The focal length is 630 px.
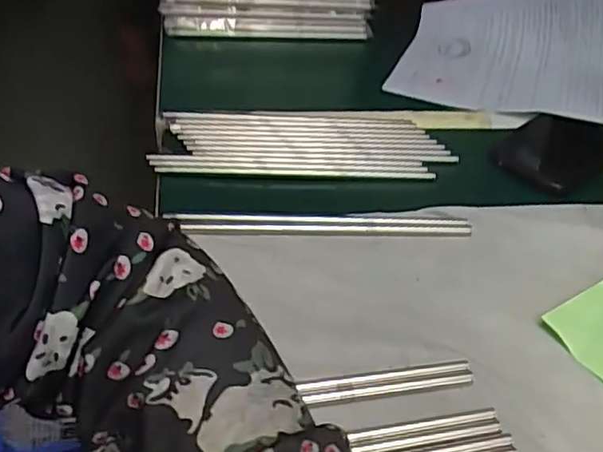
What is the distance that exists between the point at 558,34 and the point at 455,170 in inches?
10.99

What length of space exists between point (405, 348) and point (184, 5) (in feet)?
1.626

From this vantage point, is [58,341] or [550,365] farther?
[550,365]

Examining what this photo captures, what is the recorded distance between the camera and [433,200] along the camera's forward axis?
1.647 ft

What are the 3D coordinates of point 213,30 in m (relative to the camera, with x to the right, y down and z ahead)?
(-0.098, -0.218, 0.704)

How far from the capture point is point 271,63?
0.757 meters

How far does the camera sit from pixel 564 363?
15.46 inches

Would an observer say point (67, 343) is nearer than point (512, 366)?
Yes

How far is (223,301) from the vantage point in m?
0.243

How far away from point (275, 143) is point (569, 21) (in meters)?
0.397

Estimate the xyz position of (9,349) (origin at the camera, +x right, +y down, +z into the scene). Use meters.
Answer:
(-0.095, 0.040, 0.205)

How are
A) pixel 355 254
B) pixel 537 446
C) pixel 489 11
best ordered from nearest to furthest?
pixel 537 446
pixel 355 254
pixel 489 11

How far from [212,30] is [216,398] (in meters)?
0.566

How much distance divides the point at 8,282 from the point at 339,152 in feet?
1.172

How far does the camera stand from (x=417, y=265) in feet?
1.461

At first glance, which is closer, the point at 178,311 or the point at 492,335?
the point at 178,311

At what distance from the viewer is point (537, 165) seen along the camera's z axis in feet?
1.817

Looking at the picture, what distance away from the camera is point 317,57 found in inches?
29.62

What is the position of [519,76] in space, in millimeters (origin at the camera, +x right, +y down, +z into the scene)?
(242, -167, 695)

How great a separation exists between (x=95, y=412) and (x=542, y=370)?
27.7cm

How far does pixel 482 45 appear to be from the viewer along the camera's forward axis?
2.458ft

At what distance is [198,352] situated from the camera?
0.222m

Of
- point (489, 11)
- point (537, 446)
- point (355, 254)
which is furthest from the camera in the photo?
point (489, 11)
